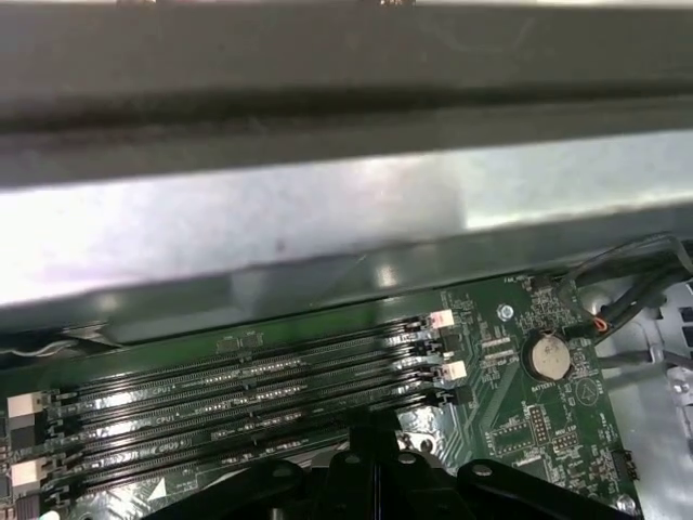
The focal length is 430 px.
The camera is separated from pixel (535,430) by 0.192 m.
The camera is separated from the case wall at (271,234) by 0.029 m.
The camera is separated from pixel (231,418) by 0.163 m.
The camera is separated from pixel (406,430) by 0.178 m.
